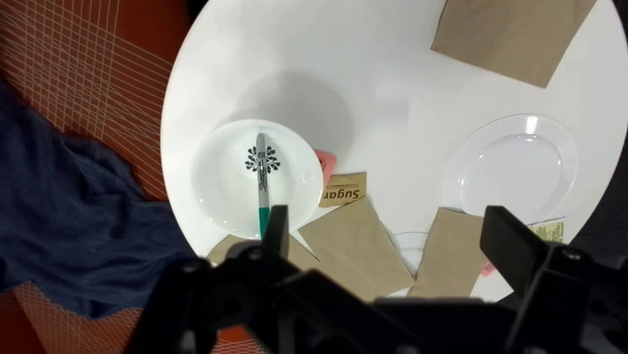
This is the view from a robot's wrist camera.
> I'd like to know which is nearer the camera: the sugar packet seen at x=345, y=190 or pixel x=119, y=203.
sugar packet seen at x=345, y=190
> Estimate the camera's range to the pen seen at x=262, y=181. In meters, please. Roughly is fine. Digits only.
0.44
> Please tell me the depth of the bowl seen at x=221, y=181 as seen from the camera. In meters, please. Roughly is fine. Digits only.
0.44
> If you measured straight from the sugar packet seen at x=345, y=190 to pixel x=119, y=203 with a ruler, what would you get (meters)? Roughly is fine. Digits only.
0.53
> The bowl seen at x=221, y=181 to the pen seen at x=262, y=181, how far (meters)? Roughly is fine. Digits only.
0.05
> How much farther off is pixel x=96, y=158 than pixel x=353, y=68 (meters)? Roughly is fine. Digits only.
0.31
